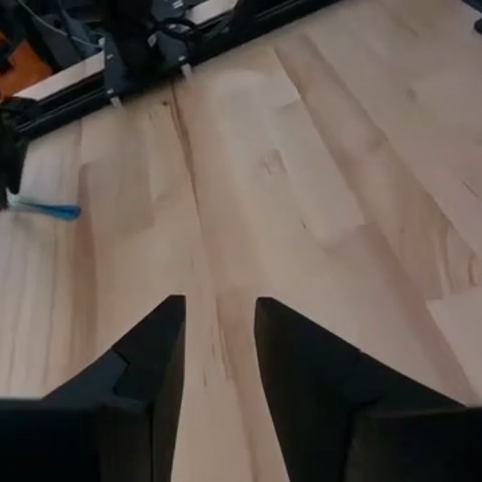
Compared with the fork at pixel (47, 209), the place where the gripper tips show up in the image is lower.
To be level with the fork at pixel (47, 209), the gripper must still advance 0.403 metres.
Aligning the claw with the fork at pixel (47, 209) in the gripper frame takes 0.180 metres to the left and 0.081 metres down.
